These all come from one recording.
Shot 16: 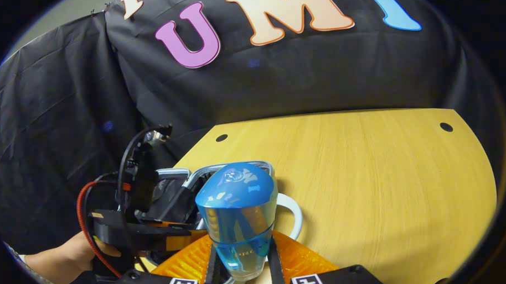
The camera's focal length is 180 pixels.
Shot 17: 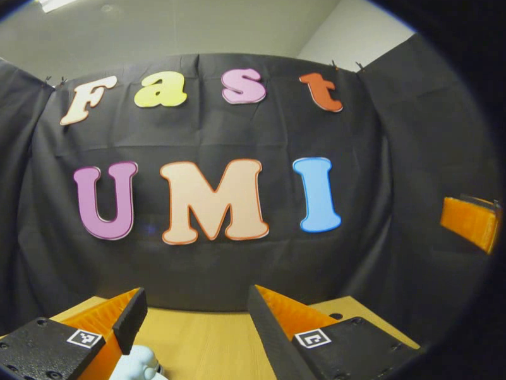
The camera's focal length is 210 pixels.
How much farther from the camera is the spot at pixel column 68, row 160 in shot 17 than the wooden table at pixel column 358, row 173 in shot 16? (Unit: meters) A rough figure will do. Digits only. 0.22
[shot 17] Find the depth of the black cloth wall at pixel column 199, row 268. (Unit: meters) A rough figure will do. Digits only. 0.61
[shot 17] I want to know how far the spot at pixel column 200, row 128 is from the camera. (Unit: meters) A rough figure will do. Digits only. 0.70
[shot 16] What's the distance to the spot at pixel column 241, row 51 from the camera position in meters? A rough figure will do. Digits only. 0.59
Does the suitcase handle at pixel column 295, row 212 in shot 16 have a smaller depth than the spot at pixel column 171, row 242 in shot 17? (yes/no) yes
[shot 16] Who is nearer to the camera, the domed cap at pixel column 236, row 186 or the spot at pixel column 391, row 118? domed cap at pixel column 236, row 186
